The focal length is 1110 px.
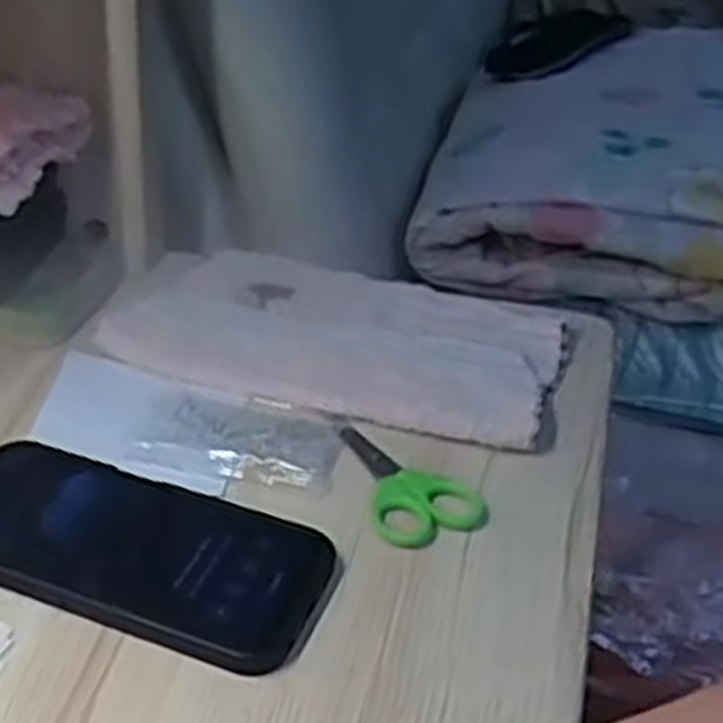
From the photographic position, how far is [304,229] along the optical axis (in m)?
0.780

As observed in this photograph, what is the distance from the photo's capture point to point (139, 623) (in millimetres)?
418

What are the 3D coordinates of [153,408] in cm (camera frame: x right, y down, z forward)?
(-10.2, 2.3, 53.6)

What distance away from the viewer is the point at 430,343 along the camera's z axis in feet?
1.973

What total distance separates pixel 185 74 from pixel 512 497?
36.3 cm

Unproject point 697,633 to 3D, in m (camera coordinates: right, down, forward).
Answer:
(0.226, 0.186, 0.778)

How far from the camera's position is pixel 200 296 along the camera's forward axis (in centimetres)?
63.6

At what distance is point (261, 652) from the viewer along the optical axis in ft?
1.345

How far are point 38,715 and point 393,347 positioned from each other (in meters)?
0.285

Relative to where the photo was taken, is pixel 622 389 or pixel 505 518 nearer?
pixel 505 518

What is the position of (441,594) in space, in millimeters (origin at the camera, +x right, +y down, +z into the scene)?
(32, 95, 455)

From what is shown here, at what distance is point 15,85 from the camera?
1.973 feet

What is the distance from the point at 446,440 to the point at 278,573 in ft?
0.444

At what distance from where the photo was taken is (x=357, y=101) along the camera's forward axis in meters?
1.157

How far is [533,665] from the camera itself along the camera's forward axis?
1.430 feet

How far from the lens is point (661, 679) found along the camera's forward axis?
0.773m

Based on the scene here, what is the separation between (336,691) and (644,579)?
0.432 m

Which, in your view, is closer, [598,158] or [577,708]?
[577,708]

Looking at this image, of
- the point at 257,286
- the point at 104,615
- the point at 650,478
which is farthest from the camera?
the point at 650,478

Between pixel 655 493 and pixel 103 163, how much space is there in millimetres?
474

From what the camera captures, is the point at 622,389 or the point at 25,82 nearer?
the point at 25,82

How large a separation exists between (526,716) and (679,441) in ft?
1.806

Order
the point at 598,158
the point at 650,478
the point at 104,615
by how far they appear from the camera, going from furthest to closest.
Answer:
the point at 598,158 → the point at 650,478 → the point at 104,615
